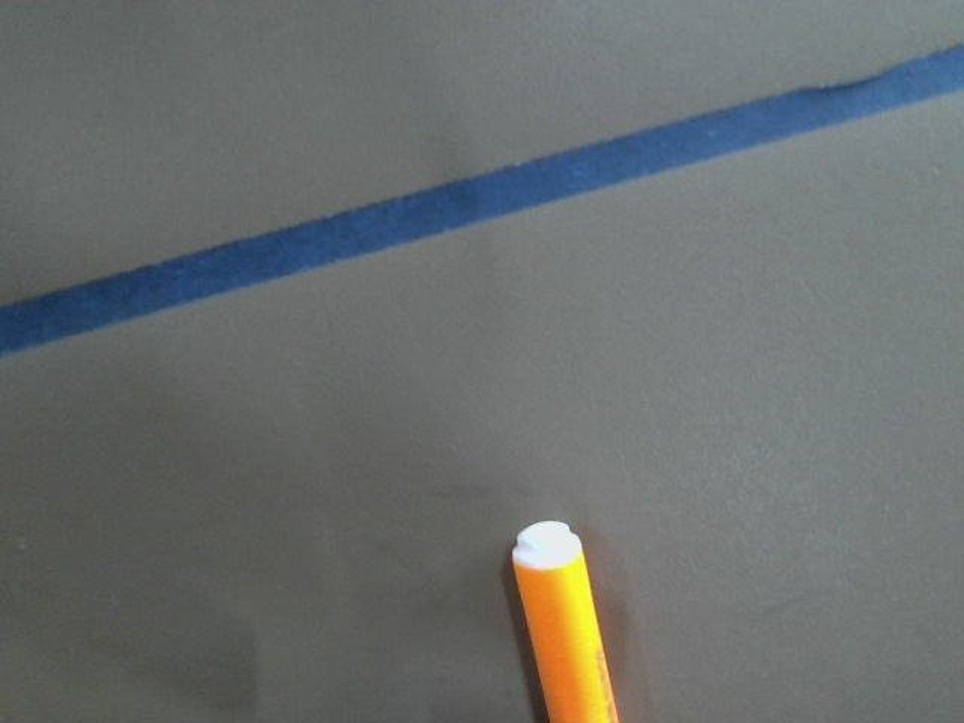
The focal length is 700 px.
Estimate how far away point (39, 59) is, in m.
0.147
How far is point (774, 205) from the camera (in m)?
0.165
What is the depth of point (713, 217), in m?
0.164
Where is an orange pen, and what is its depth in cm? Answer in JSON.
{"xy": [567, 642], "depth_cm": 15.9}
